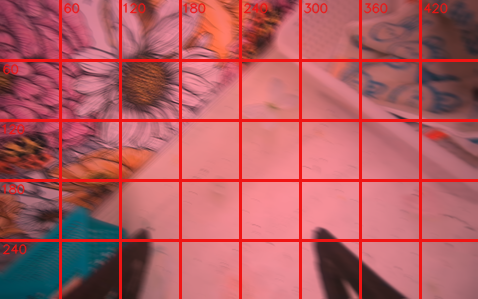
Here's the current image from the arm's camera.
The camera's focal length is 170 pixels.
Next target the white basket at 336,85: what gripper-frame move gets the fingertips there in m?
Right: 0.124m, up: 0.057m, forward: 0.141m.
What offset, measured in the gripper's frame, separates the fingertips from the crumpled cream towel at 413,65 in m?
Right: 0.251m, up: 0.074m, forward: 0.186m.
